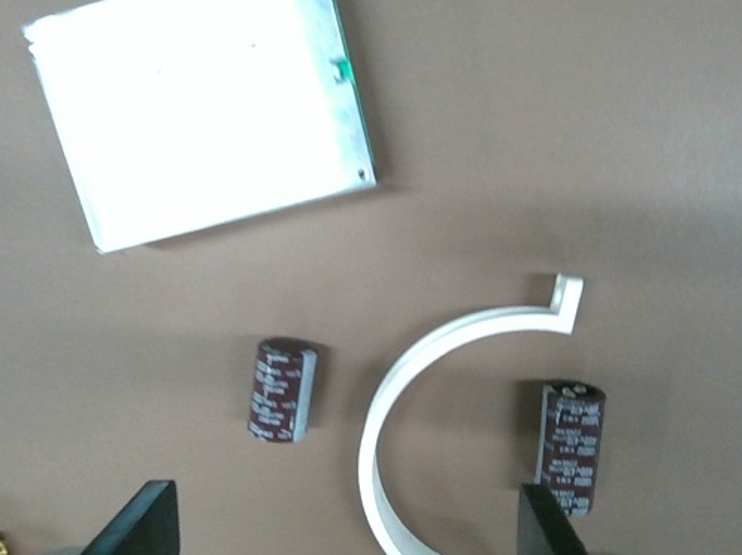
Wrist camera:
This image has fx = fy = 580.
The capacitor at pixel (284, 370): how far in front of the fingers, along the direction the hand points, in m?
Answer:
around 0.115 m
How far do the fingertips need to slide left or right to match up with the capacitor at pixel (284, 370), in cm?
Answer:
left: 3.7 cm
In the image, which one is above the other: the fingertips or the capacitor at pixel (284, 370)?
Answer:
the capacitor at pixel (284, 370)
